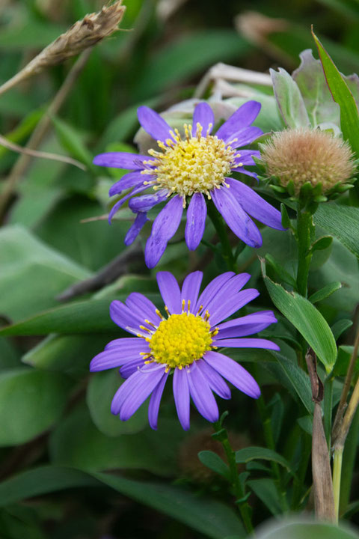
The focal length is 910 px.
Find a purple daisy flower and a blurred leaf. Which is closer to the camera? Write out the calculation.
Purple daisy flower: at (184, 346), depth ~ 17.1 cm
Blurred leaf: at (114, 449), depth ~ 22.5 cm
Compare the depths: 17.1 < 22.5
Closer: purple daisy flower
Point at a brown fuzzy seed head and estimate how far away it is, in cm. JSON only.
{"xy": [307, 158], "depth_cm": 16.1}
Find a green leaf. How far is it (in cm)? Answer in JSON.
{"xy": [305, 321], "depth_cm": 16.9}
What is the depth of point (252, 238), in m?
0.173
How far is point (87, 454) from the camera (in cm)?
22.7
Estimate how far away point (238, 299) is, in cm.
17.6
